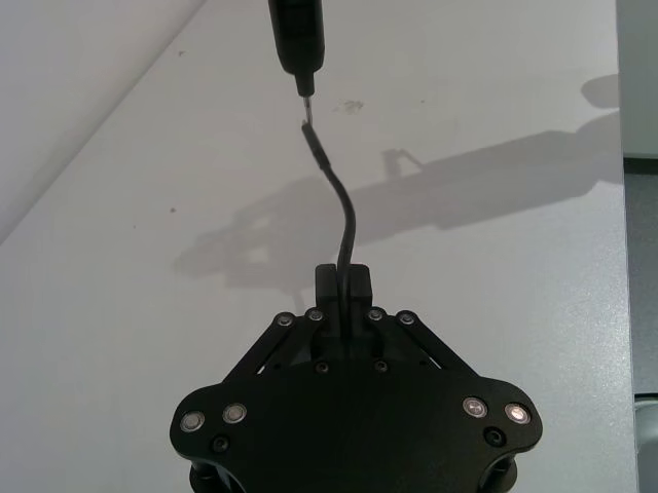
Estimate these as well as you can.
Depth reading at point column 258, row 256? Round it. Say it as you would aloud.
Thirty-three centimetres
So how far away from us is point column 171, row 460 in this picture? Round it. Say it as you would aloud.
Twenty-six centimetres
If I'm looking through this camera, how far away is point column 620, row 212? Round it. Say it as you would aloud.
Twenty-eight centimetres
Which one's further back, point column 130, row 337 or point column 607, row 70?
Point column 607, row 70
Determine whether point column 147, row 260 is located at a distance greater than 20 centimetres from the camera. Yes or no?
Yes
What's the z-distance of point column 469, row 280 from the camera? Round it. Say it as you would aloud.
Twenty-eight centimetres
